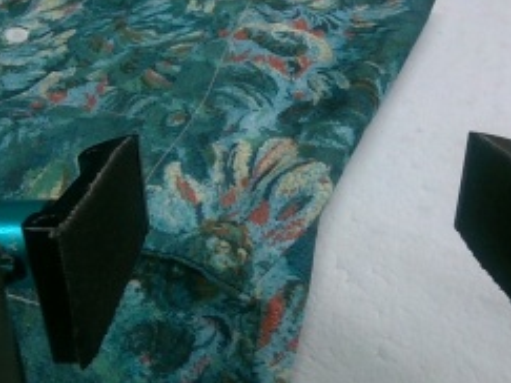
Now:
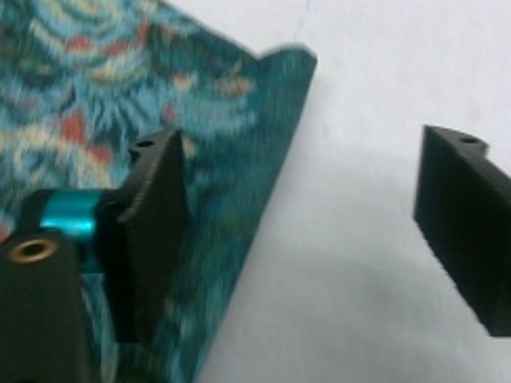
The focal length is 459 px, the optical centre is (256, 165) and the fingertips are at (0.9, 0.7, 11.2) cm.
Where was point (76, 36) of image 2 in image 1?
out of view
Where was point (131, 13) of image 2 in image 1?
out of view
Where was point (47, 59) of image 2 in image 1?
[280, 0]
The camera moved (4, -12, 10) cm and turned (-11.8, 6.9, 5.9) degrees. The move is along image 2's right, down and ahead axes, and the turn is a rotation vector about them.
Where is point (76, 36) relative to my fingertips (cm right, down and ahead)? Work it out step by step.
Same point in image 1: out of view, so can't triangulate
Estimated depth ≈ 15.5 cm
Right of the camera = (x − centre x) × depth / focal length = (76 − 256) × 15.5 / 459 = -6.1 cm
Down from the camera = (y − centre y) × depth / focal length = (36 − 165) × 15.5 / 459 = -4.4 cm
From the fingertips = (right, down, depth) − fingertips = (-6.1, -4.4, 15.5) − (0.9, 0.7, 11.2) = (-7.0, -5.1, 4.3) cm
Between the fingers? no
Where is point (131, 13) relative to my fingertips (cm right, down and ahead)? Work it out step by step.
Same point in image 1: out of view, so can't triangulate
Estimated depth ≈ 15.7 cm
Right of the camera = (x − centre x) × depth / focal length = (131 − 256) × 15.7 / 459 = -4.3 cm
Down from the camera = (y − centre y) × depth / focal length = (13 − 165) × 15.7 / 459 = -5.2 cm
From the fingertips = (right, down, depth) − fingertips = (-4.3, -5.2, 15.7) − (0.9, 0.7, 11.2) = (-5.2, -5.9, 4.5) cm
Between the fingers? no
